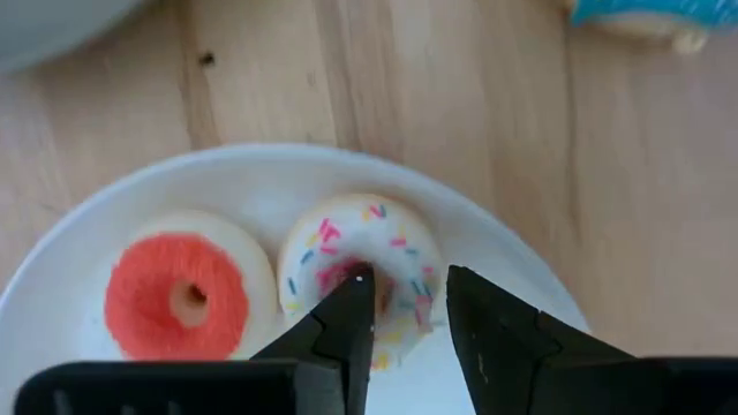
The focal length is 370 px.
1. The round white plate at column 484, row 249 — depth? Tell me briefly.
The camera is separated from the round white plate at column 484, row 249 by 12.0 centimetres.
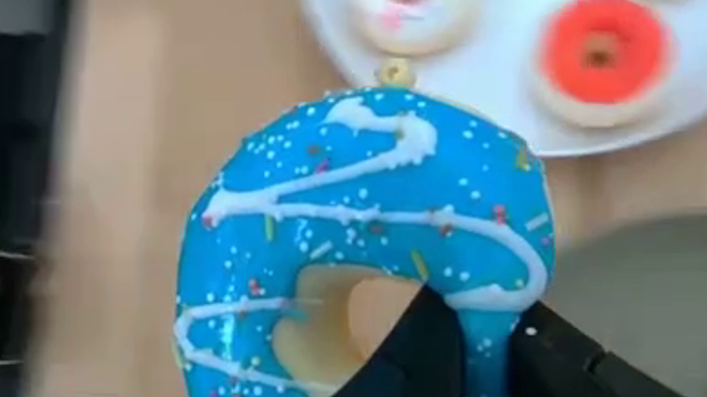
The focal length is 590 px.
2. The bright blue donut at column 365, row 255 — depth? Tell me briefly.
The camera is separated from the bright blue donut at column 365, row 255 by 9.0 centimetres.
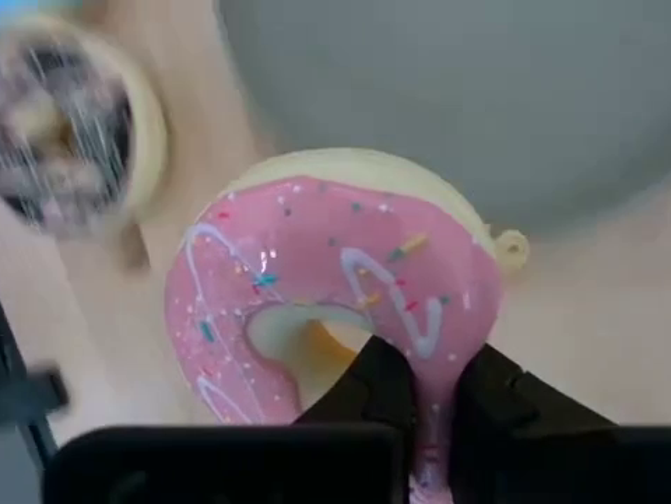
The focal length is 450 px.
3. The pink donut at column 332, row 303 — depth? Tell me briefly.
The camera is separated from the pink donut at column 332, row 303 by 8.2 centimetres.
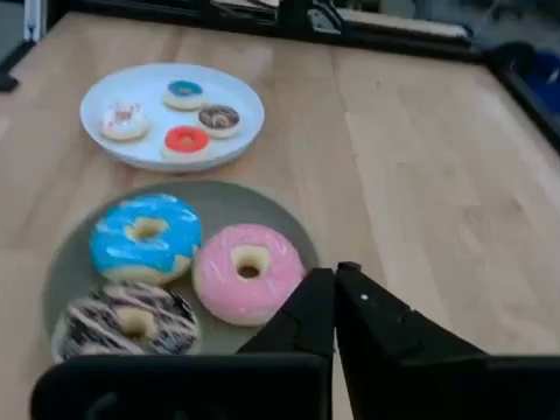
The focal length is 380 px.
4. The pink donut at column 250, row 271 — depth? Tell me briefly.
The camera is separated from the pink donut at column 250, row 271 by 28.4 centimetres.
